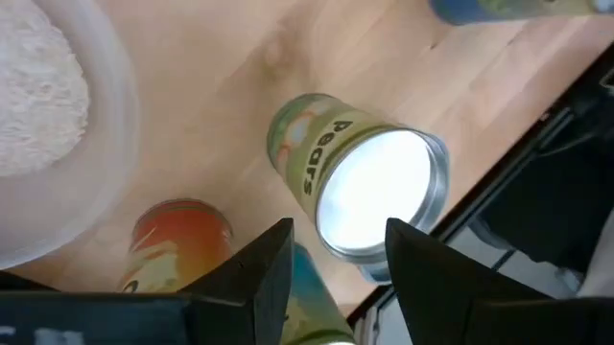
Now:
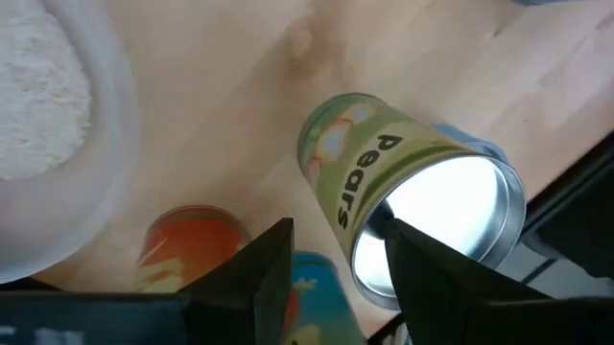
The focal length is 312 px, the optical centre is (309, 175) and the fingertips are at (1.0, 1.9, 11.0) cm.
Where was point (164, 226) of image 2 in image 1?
[153, 218]
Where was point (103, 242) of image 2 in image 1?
[91, 239]
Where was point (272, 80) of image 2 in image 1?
[249, 85]
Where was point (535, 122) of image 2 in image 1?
[469, 120]
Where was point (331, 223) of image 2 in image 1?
[299, 199]
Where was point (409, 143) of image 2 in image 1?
[357, 124]
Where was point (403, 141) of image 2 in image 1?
[352, 124]
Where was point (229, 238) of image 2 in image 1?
[214, 225]
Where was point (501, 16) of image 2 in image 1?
[435, 33]
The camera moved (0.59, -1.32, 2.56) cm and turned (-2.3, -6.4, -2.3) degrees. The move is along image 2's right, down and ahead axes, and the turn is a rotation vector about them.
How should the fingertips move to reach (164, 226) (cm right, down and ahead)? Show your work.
Match in image 1: (153, 218)
Lens distortion: small
Without the rotation = (153, 218) rotated by (2.3, 6.4, 2.3) degrees = (194, 198)
Parallax in x = 194 − 164 = 30 px
Pixels from centre = 194 − 309 = -115 px
Depth = (focal length × move right − pixels from centre × move ahead) ÷ parallax = (312 × 0.59 − (-115) × 2.56) ÷ 30 = (184.08 − (-294.4)) ÷ 30 = 478.48 ÷ 30 = 15.9 cm
Right of the camera = (x − centre x) × depth ÷ focal length = (164 − 309) × 15.9 ÷ 312 = -7.4 cm
Down from the camera = (y − centre y) × depth ÷ focal length = (226 − 175) × 15.9 ÷ 312 = 2.6 cm
From the fingertips = (right, down, depth) − fingertips = (-7.4, 2.6, 15.9) − (1.0, 1.9, 11.0) = (-8.4, 0.7, 4.9) cm
Would closing now pinch that exact spot? no
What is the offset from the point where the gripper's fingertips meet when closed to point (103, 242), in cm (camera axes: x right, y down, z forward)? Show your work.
Match in image 1: (91, 239)
Lens distortion: small
Without the rotation = (91, 239) rotated by (2.3, 6.4, 2.3) degrees = (139, 215)
Parallax in x = 139 − 103 = 36 px
Pixels from centre = 139 − 309 = -170 px
Depth = (focal length × move right − pixels from centre × move ahead) ÷ parallax = (312 × 0.59 − (-170) × 2.56) ÷ 36 = (184.08 − (-435.2)) ÷ 36 = 619.28 ÷ 36 = 17.2 cm
Right of the camera ≈ -11.6 cm
Down from the camera ≈ 3.8 cm
From the fingertips = (right, down, depth) − fingertips = (-11.6, 3.8, 17.2) − (1.0, 1.9, 11.0) = (-12.6, 1.9, 6.2) cm
Would closing now pinch that exact spot? no
